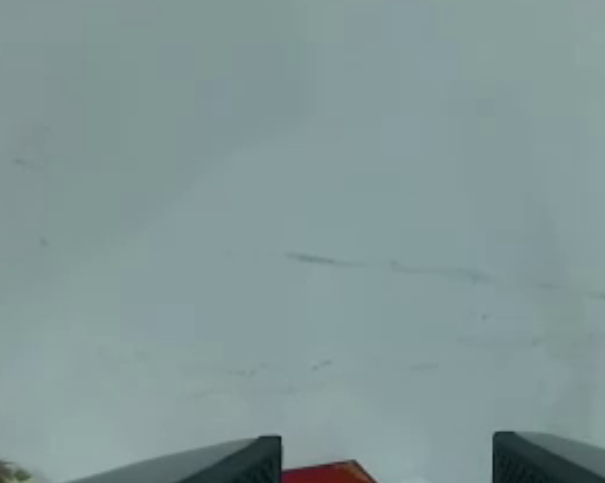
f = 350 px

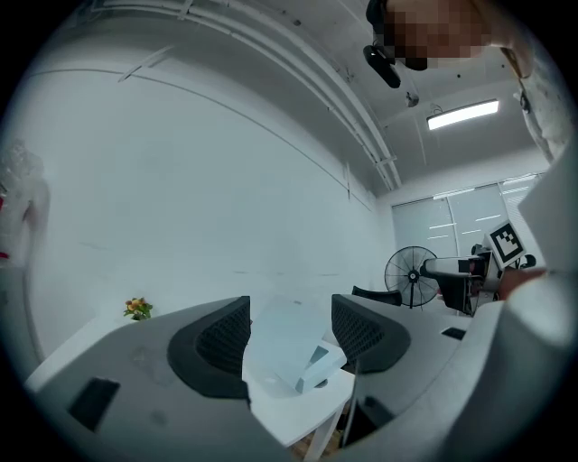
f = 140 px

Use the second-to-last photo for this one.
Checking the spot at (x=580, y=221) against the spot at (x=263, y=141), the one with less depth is the spot at (x=263, y=141).
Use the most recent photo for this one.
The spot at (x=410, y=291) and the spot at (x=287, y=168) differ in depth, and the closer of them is the spot at (x=287, y=168).
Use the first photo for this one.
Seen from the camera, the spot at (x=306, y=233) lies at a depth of 43.1cm.
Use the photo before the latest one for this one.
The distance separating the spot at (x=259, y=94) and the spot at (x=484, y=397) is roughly 56.5cm.
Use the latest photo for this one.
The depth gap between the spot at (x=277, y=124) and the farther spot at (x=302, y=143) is 16.0cm.
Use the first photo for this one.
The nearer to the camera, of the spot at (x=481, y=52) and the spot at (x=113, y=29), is the spot at (x=113, y=29).
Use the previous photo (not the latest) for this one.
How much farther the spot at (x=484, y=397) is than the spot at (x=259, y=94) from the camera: 7.9cm.
